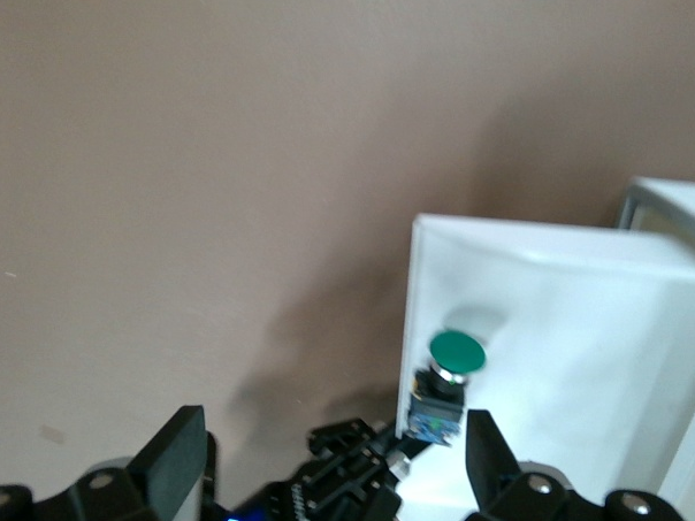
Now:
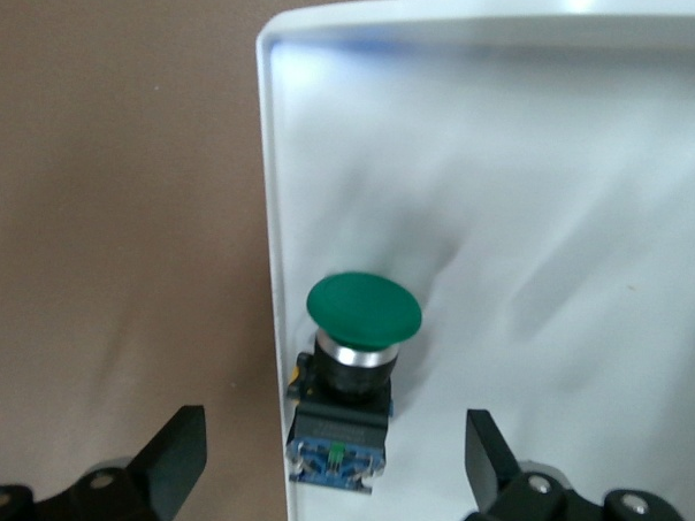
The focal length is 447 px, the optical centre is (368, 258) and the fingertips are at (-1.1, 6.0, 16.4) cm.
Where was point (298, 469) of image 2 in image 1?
[412, 430]
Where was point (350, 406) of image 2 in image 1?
[444, 400]
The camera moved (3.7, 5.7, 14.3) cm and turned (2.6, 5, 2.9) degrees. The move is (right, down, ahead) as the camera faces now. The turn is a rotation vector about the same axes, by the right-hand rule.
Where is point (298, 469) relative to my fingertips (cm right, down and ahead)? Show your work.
Same point in image 1: (412, 430)
Lens distortion: small
Corrected for the turn = (412, 430) rotated by (-2.6, -5, -2.9) degrees = (383, 451)
Parallax in x = 383 − 298 = 85 px
Pixels from centre = 383 − 368 = 15 px
Depth = (focal length × move right − pixels from centre × move ahead) ÷ parallax = (447 × 3.7 − 15 × 14.3) ÷ 85 = (1653.9 − 214.5) ÷ 85 = 1439.4 ÷ 85 = 16.9 cm
Right of the camera = (x − centre x) × depth ÷ focal length = (298 − 368) × 16.9 ÷ 447 = -2.6 cm
Down from the camera = (y − centre y) × depth ÷ focal length = (469 − 258) × 16.9 ÷ 447 = 8.0 cm
From the fingertips = (right, down, depth) − fingertips = (-2.6, 8.0, 16.9) − (-1.1, 6.0, 16.4) = (-1.5, 2.0, 0.5) cm
Between the fingers? no
